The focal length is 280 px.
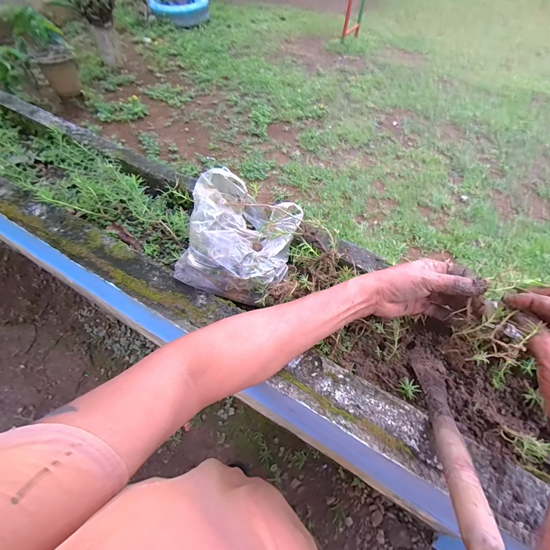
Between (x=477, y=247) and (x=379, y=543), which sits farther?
(x=477, y=247)

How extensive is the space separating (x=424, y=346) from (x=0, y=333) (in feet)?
6.269

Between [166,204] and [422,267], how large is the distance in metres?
0.464

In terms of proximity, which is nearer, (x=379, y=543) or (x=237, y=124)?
(x=379, y=543)

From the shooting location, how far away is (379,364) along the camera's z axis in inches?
15.25

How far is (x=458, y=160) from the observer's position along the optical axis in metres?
1.727

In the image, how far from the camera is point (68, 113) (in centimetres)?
176.0

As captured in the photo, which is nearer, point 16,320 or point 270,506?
point 270,506

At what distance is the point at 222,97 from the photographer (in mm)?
2139

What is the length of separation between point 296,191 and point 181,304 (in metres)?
1.285

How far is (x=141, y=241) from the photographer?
1.635 feet

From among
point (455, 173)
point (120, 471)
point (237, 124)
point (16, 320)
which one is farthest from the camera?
point (237, 124)

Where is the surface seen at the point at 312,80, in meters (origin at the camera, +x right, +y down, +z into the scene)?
(0.317, -1.655, 2.348)

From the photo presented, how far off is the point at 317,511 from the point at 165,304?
3.772ft

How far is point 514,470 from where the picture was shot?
28.8 centimetres

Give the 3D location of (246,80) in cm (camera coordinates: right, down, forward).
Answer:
(-23.3, -161.5, 229.1)

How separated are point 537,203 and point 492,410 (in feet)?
5.632

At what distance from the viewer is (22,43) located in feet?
5.576

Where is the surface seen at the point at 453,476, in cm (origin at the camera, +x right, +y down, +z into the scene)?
(14.3, 16.1, 22.1)

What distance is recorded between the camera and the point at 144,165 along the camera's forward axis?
542 millimetres

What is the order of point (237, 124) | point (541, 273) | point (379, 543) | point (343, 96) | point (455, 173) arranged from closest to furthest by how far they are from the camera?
point (379, 543), point (541, 273), point (455, 173), point (237, 124), point (343, 96)

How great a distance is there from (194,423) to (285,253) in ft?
3.575

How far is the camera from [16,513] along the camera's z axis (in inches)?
5.66
